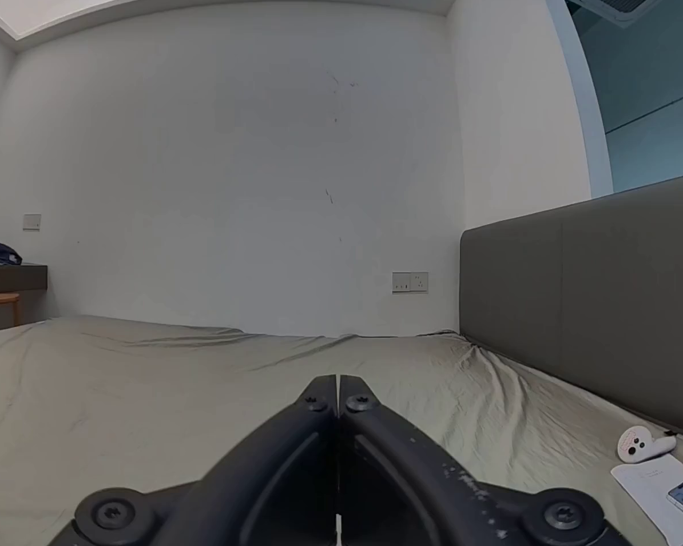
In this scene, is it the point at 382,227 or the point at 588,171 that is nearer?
the point at 588,171

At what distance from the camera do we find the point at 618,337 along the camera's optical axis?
22.12 inches

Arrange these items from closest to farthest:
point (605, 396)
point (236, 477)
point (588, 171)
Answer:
1. point (236, 477)
2. point (605, 396)
3. point (588, 171)

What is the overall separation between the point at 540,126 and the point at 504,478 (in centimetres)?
104.5

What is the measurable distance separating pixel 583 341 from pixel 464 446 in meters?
0.438

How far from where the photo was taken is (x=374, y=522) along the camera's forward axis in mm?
75

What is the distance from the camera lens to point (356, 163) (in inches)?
59.00

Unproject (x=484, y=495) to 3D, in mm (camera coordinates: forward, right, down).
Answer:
(52, 28, 46)

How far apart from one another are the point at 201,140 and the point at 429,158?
1.161 m

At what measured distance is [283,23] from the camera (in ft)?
4.723

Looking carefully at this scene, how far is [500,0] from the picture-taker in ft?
3.123

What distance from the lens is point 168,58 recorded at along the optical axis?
4.579 ft

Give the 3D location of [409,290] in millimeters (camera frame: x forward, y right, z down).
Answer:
(1534, 324, 88)

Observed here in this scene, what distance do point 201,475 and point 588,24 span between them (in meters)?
4.728

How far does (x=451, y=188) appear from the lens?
5.039 ft

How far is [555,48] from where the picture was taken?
726 mm

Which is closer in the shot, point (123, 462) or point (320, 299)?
point (123, 462)

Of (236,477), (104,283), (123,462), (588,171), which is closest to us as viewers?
(236,477)

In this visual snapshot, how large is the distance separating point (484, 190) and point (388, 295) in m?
0.663

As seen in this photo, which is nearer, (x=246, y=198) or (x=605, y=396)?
(x=605, y=396)

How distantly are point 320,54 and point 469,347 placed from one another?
162.7cm

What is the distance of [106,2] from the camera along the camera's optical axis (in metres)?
1.195

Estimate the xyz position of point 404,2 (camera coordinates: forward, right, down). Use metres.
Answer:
(1.427, 0.374, -1.576)
